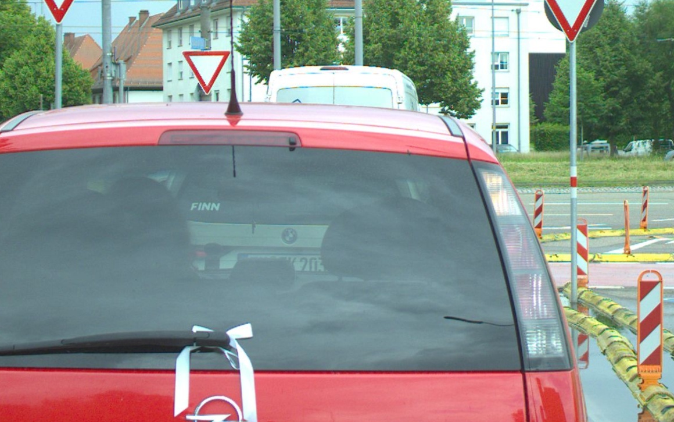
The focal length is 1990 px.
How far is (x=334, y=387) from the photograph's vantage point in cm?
393

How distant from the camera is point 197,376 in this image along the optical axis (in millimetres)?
3932

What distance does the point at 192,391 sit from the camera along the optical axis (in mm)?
3914

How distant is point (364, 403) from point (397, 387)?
73 millimetres

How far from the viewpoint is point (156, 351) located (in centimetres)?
384

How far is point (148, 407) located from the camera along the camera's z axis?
3915 mm

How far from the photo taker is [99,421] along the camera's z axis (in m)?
3.92

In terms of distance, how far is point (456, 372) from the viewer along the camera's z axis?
3948 mm

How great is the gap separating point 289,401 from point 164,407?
24cm

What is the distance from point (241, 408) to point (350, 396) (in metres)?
0.22

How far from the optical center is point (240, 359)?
395 centimetres

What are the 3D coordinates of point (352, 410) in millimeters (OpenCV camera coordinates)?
(31, 390, 3931)

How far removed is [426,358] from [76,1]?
15396 millimetres

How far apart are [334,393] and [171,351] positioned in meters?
0.34

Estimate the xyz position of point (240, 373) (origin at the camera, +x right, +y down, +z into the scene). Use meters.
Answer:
(-0.19, 0.31, 3.88)

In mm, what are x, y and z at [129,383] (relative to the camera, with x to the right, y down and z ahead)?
(-412, 340, 3969)

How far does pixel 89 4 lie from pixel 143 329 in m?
15.5

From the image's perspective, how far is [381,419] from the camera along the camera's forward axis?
156 inches
